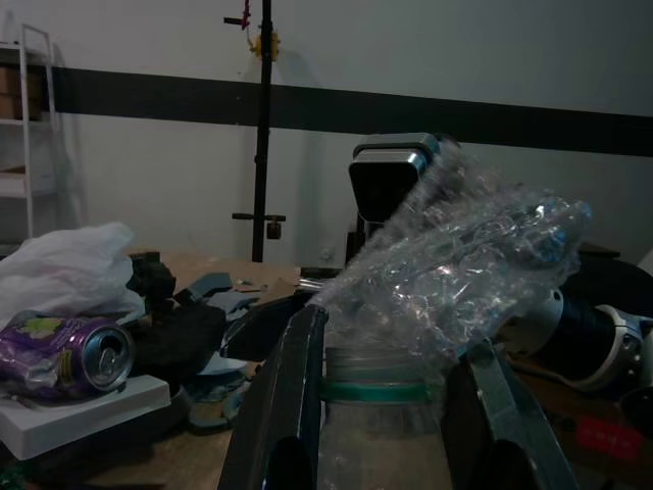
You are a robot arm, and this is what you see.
Q: Estimate depth: pixel (x=18, y=475).
A. 12.8 inches
B. 8.2 inches
A: A
Q: how far between pixel (x=289, y=395) and pixel (x=493, y=183)
A. 3.3 inches
B. 2.2 inches
A: A
Q: what depth is pixel (x=30, y=254) at
A. 71.1 inches
B. 19.7 inches
C. 37.4 inches
A: B
Q: What distance separates pixel (x=435, y=323) from the camera?
A. 6.6 inches
B. 3.2 inches
A: B
Q: Give the depth of pixel (x=485, y=362) relative to the camera.
A. 1.8 inches
B. 2.9 inches
A: B
Q: What's the camera's distance to pixel (x=289, y=395)?
A. 2.8 inches
B. 4.2 inches
C. 1.9 inches
A: A
